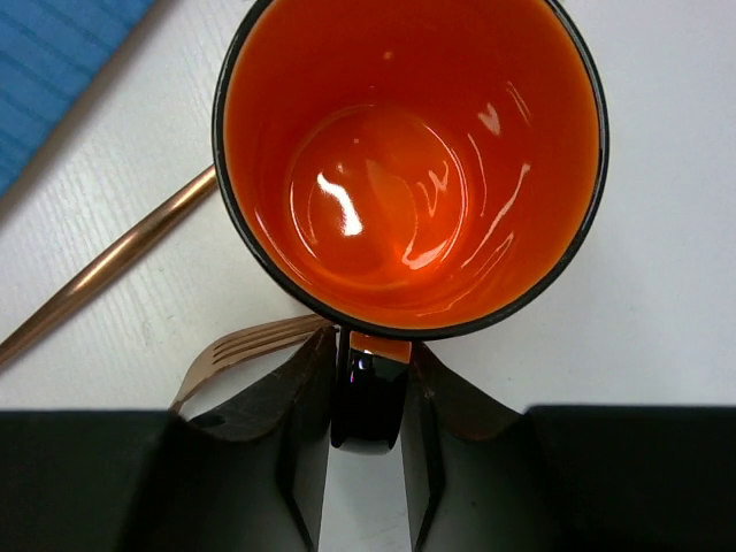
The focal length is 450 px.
Say which is nearer to the lens: the spot at 396,37 or the spot at 54,199.
Answer:
spot at 396,37
What's the z-distance of the spot at 235,368 from the camera in centimetres? Just the number.
Answer:
17.4
Based on this photo, what's the distance between the spot at 54,199 and the spot at 235,368 in centimetres? Just the number.
Answer:
9.3
How far away does the spot at 452,191 sit from the point where this was shot in centimetres? Just the number.
Answer:
16.1
How far is the spot at 404,97 from where the picture was taken in centimetres? Just the number.
Answer:
15.1
How far is the spot at 248,372 from me, looking through this camera in centimetres? Just the number.
Answer:
17.5
Depth to the spot at 192,430, please. Answer in centimetres. Just the number.
Answer:
4.1
